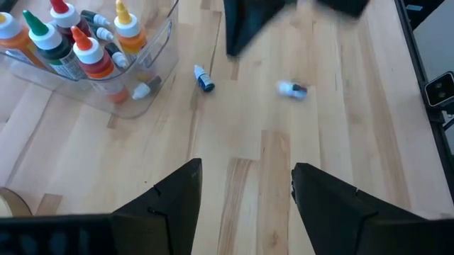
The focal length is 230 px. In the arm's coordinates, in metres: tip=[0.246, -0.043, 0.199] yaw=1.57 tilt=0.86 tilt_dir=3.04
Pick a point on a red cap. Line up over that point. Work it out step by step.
Red cap: at (84, 43)
Going straight down, the gripper lands at: (218, 222)
Gap right in the image ≈ -0.165 m
Gap up in the image ≈ 0.175 m
Image right, in the arm's axes = (cos(yaw), sin(yaw)) = (cos(1.57), sin(1.57)) = (0.001, 1.000)
Image up, in the arm's axes = (-sin(yaw), cos(yaw)) = (-1.000, 0.001)
Move = gap right × image right + gap up × image up = -0.165 × (0.001, 1.000) + 0.175 × (-1.000, 0.001) = (-0.175, -0.165) m
New position = tip + move = (0.246, -0.043) + (-0.175, -0.165) = (0.071, -0.208) m
Distance to move = √((-0.175)² + (-0.165)²) = 0.241 m
Lined up before the move (within 0.02 m)? 0.241 ≥ 0.02, so no
